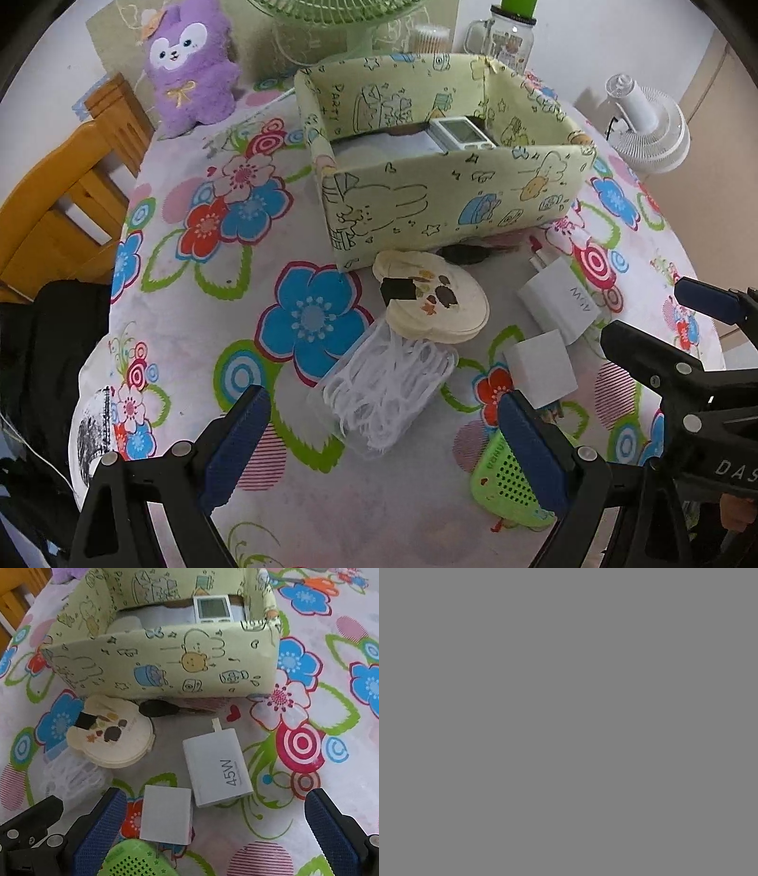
distance the yellow-green fabric box near (178, 658) to the black key near (159, 708): 3 inches
pixel (240, 605) to the small white cube near (167, 815) dist: 10 inches
distance to pixel (92, 766) minus distance to the small white cube near (167, 815): 1 inch
the black key near (159, 708) depth (from camera): 9 inches
the yellow-green fabric box near (178, 658) range from camera: 7 inches
